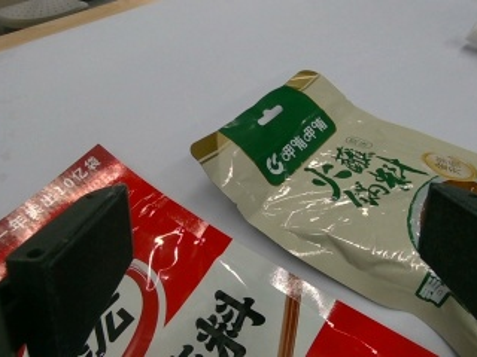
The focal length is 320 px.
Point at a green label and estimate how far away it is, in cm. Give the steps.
Location: (285, 127)
Edges: (256, 104), (307, 159)
Size in pixels = √((307 - 256)² + (159 - 104)²) = 75 px
True size ≈ 4.8 cm
Depth = focal length · true size / size in pixels = 320 · 4.8 / 75 = 20.5 cm
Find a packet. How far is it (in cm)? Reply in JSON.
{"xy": [327, 173], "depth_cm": 19.1}
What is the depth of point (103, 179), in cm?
18.5
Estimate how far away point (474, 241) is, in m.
0.075
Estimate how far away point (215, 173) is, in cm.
17.2
